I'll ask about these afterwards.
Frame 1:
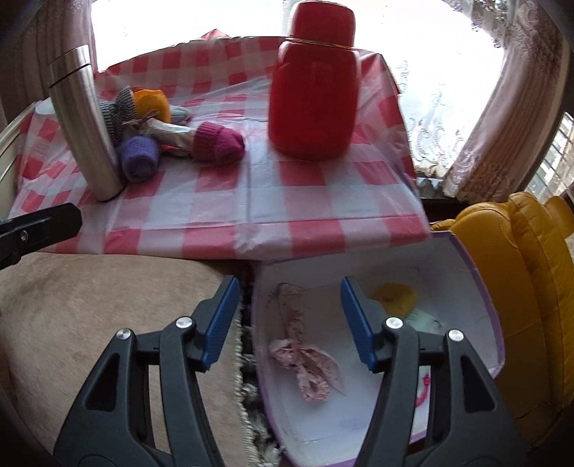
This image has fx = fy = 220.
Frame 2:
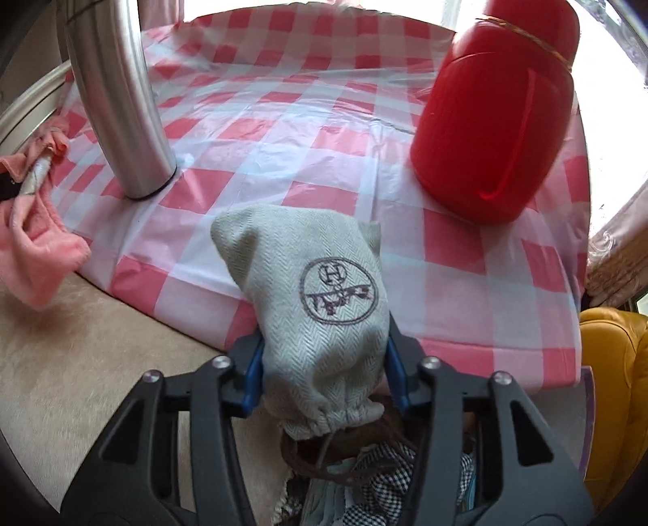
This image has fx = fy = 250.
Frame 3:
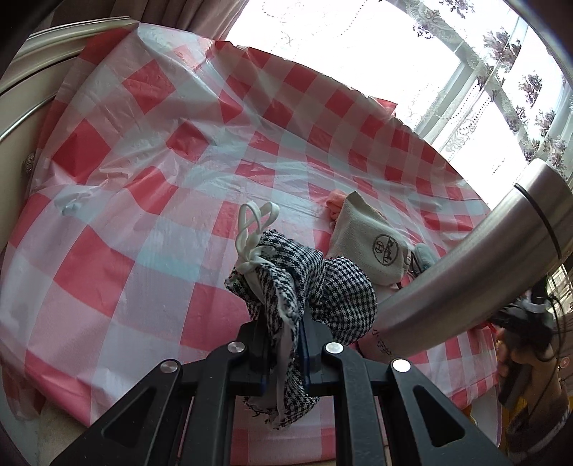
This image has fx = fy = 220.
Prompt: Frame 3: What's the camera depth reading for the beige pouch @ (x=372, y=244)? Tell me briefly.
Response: Roughly 22.3 cm from the viewpoint.

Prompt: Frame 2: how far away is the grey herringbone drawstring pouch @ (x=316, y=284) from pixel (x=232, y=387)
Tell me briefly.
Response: 5.1 cm

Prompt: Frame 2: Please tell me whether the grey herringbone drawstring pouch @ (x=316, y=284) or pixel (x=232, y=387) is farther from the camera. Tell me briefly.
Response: The grey herringbone drawstring pouch @ (x=316, y=284).

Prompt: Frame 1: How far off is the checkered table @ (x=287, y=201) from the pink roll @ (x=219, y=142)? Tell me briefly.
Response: My estimate is 12.6 cm.

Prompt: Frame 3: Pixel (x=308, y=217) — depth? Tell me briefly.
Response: I'd say 28.3 cm.

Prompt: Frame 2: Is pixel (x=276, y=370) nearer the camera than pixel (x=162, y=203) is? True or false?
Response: True.

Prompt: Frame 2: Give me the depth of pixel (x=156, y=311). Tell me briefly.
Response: Depth: 13.0 cm.

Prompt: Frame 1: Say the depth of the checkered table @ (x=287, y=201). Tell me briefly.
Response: Looks like 25.2 cm.

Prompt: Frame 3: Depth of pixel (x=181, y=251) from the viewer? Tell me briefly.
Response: Its depth is about 18.1 cm.

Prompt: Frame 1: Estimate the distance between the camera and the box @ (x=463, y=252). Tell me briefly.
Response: I'd say 26.1 cm.

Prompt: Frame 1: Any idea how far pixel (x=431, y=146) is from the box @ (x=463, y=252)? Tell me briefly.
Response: The distance is about 90.2 cm.

